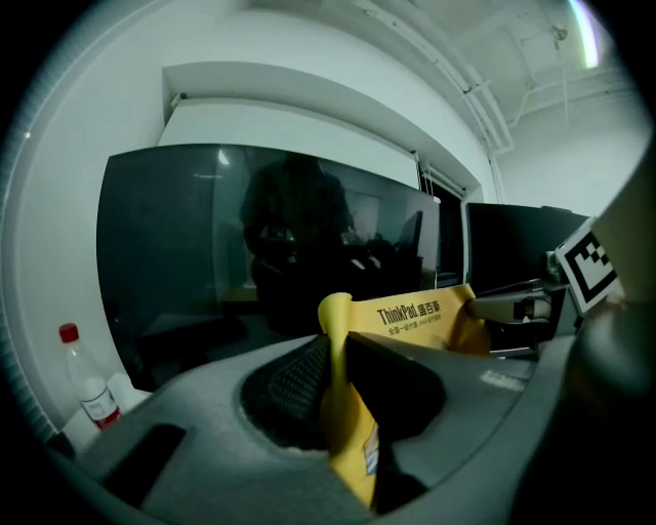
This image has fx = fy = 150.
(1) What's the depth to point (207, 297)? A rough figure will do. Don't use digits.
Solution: Fifteen centimetres
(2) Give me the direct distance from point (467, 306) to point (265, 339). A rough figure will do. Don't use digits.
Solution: Twenty-seven centimetres
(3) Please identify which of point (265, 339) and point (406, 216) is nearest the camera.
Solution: Point (265, 339)
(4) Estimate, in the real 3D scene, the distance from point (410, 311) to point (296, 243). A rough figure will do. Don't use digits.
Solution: Fifteen centimetres
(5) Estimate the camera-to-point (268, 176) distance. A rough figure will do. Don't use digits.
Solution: Seventeen centimetres
